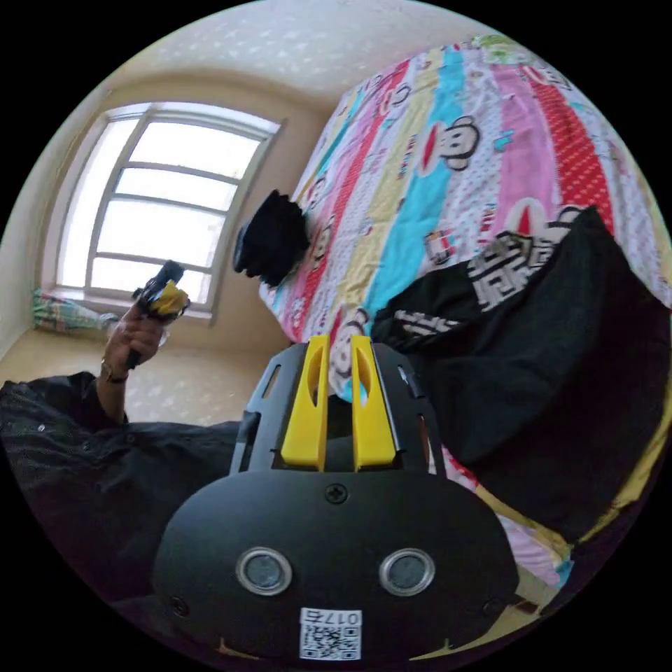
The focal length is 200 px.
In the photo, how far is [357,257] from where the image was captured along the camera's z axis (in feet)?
1.593

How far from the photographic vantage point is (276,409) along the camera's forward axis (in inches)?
2.92

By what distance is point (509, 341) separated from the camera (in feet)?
0.627

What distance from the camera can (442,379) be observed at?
0.855ft

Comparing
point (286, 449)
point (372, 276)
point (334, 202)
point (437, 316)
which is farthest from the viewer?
point (334, 202)

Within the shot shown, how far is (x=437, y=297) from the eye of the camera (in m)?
0.293

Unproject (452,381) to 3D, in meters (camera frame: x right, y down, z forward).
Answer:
(0.166, 0.055, 0.247)

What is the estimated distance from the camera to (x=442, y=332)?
271 mm

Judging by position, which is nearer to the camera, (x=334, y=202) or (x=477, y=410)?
(x=477, y=410)

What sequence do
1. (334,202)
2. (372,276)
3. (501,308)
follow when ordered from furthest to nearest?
(334,202), (372,276), (501,308)

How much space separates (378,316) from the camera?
1.302ft

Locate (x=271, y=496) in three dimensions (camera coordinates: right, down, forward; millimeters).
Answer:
(-18, 42, 43)

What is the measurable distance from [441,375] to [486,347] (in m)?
0.078

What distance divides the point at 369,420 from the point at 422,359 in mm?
261

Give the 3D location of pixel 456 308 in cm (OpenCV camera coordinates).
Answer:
(18.3, -5.3, 26.3)

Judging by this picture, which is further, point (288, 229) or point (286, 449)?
point (288, 229)

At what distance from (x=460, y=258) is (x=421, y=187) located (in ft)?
0.682

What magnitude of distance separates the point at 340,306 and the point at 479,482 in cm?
48.4

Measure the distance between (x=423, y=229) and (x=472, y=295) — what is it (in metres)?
0.175

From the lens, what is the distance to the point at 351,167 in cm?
55.0

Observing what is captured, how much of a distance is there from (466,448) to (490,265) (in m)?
0.257

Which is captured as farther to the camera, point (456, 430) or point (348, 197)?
point (348, 197)

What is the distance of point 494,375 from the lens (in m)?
0.201
